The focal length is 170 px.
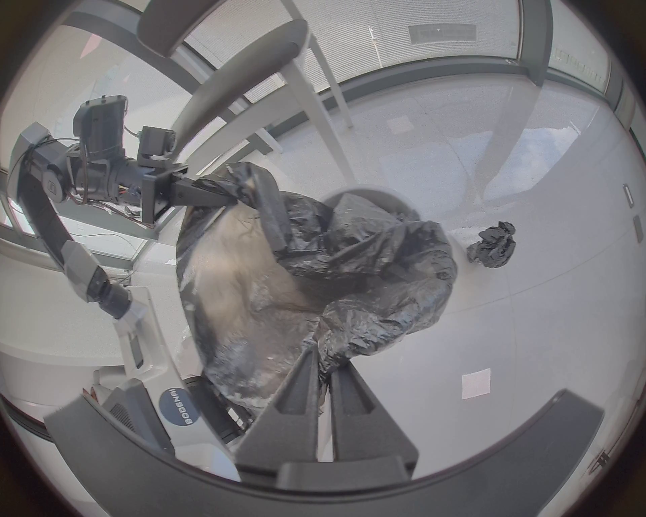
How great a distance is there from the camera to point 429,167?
404 mm

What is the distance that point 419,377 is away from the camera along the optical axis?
0.325m

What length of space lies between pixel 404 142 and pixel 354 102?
0.327 metres

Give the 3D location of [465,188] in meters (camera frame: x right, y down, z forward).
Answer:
(0.381, -0.185, 0.356)

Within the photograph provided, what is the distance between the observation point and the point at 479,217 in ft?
1.092

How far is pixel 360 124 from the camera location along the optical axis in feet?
1.714

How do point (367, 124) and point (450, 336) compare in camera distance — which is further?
point (367, 124)

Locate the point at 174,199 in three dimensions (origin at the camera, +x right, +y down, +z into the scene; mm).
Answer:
(-181, -73, 168)

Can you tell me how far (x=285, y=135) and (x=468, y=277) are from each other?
82.1cm

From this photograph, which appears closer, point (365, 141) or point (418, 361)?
point (418, 361)

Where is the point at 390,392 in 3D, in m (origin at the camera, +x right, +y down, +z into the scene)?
(0.168, 0.324, 0.340)

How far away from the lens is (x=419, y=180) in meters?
0.411

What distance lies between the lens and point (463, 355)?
29.7 cm

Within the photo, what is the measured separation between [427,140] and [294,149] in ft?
1.543

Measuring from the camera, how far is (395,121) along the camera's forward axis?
47.3cm

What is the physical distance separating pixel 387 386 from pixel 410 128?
0.760 m

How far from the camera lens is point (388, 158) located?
45.7cm

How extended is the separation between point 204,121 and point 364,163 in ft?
1.434

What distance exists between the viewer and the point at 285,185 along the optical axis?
57.9 centimetres

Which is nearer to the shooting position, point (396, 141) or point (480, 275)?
point (480, 275)

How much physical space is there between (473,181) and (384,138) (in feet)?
0.998
